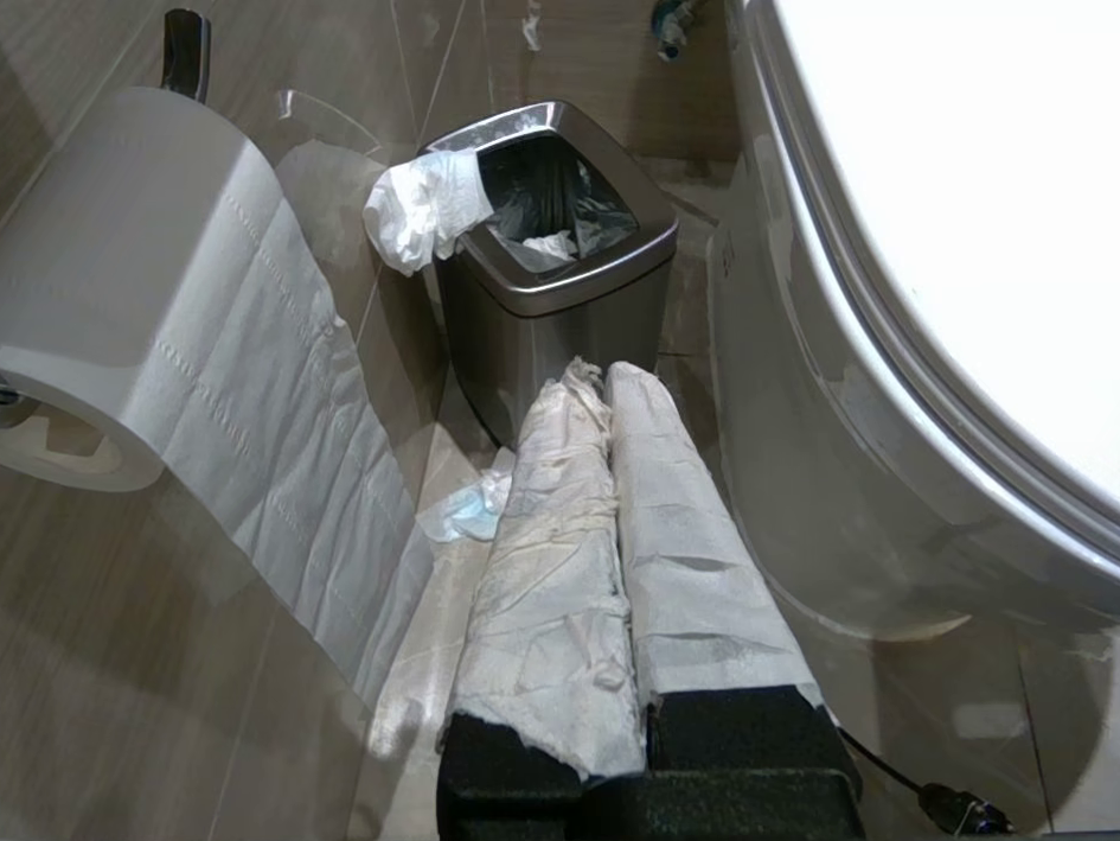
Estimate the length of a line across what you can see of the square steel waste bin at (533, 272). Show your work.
Real size ≈ 21.6 cm
Opposite edges: (440, 291), (675, 245)
Size in the image = √((675 − 440)² + (291 − 245)²) = 239 px
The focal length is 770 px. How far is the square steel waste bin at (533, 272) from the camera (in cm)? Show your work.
Distance from the camera = focal length × real size / size in the image = 770 × 21.6 / 239 = 69.6 cm
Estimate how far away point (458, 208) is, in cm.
63.4
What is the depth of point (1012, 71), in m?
0.472
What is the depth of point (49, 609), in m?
0.284
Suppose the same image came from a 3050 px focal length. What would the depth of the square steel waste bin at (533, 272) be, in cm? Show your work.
Distance from the camera = focal length × real size / size in the image = 3050 × 21.6 / 239 = 275.6 cm
